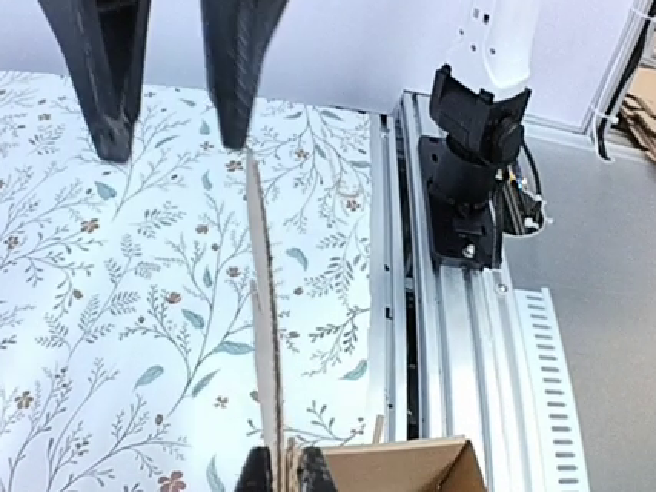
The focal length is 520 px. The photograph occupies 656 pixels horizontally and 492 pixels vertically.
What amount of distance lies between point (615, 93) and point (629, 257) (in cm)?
26.8

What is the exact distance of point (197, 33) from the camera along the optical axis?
0.639 meters

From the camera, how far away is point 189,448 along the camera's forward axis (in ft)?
1.060

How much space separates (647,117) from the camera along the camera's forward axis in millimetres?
711

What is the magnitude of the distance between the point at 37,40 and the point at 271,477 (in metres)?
0.780

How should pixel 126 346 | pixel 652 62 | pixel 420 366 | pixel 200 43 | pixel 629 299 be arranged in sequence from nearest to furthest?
pixel 126 346 < pixel 420 366 < pixel 629 299 < pixel 200 43 < pixel 652 62

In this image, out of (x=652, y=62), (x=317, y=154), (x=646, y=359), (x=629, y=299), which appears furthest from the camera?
(x=652, y=62)

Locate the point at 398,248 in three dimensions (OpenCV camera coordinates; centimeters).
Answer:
(6.7, 0.2, 49.6)

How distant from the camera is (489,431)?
362mm

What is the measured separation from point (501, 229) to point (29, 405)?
1.462ft

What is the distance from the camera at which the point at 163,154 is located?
0.529 metres

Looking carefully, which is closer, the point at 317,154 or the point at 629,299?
the point at 629,299

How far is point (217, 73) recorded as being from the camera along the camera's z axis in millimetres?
125

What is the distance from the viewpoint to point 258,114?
0.608m

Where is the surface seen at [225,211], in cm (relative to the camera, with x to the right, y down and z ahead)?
(-9.7, -3.2, 48.5)

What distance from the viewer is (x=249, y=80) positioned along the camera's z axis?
13.7 cm

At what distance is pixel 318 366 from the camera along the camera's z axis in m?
0.385

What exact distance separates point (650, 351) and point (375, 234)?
0.295 metres

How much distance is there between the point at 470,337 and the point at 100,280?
310 mm

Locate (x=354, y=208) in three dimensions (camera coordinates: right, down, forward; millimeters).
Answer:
(26, -37, 515)

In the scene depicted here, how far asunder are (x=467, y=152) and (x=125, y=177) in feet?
1.106

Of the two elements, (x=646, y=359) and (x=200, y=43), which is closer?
(x=646, y=359)
